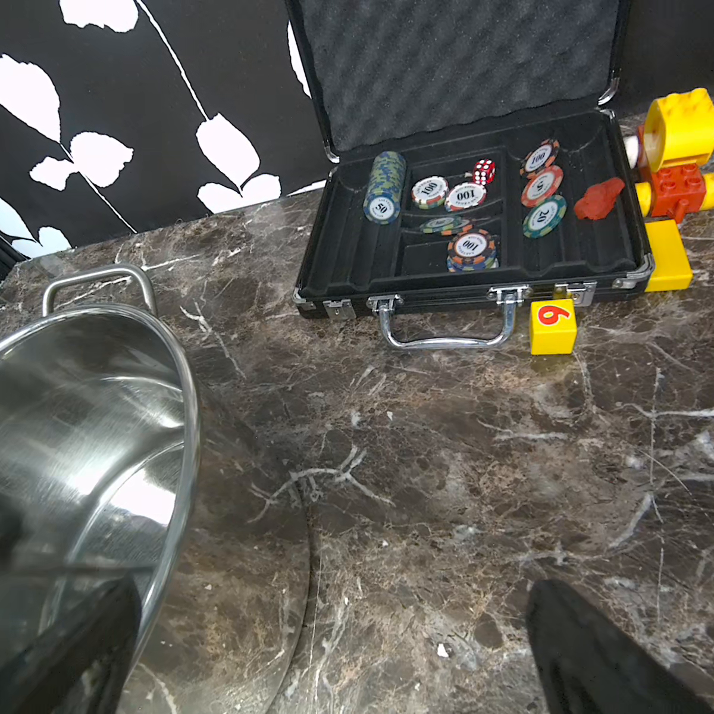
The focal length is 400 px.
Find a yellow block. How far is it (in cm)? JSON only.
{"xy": [553, 313], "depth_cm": 29.0}
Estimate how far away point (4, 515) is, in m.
0.300
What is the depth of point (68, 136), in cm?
56.4
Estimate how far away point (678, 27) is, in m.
0.377
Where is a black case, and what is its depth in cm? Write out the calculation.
Location: (501, 68)
Edge pixels: (336, 165), (625, 157)
Apparent size = √((625 − 336)² + (165 − 157)²) = 289 px
Actual size ≈ 27.8 cm
Distance = focal length × actual size ÷ apparent size = 400 × 27.8 ÷ 289 = 38.5 cm
